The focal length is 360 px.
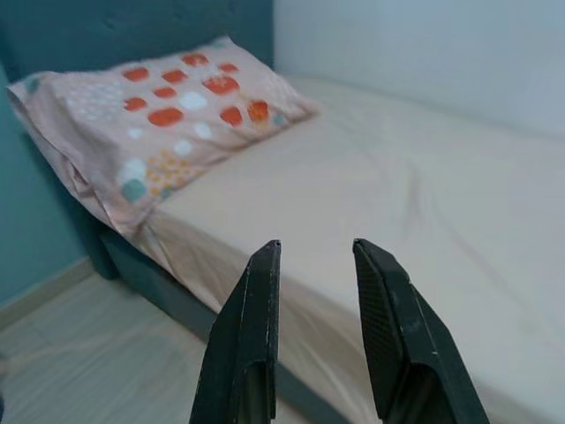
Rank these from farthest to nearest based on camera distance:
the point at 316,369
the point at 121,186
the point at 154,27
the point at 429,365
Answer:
the point at 154,27
the point at 121,186
the point at 316,369
the point at 429,365

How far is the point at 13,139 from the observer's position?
83.1 centimetres

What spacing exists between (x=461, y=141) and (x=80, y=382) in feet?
3.656

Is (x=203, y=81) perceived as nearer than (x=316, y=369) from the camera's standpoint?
No

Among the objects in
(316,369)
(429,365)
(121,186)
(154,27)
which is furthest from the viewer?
(154,27)

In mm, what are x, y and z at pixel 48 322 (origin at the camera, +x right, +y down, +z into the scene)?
(-654, 317, 992)

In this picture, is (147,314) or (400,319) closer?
(400,319)

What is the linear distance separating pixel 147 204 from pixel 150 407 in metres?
0.477

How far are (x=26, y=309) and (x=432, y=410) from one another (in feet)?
4.030

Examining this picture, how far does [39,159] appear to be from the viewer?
2.923ft

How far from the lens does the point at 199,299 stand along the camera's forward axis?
750 millimetres

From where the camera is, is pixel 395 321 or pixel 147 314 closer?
pixel 395 321

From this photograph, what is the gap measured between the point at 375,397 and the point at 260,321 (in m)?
0.034

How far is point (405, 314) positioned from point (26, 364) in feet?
3.688

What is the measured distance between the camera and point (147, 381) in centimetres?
86.5

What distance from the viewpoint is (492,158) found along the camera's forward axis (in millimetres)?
842

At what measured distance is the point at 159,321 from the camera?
1.001 metres

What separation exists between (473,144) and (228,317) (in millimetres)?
969

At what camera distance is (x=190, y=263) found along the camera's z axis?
702 mm

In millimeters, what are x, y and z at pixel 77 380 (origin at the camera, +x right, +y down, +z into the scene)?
(-502, 418, 870)

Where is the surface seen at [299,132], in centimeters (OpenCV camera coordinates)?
(4.5, -20.2, 94.5)

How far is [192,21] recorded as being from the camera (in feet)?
3.286

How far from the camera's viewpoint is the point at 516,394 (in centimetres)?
41.7
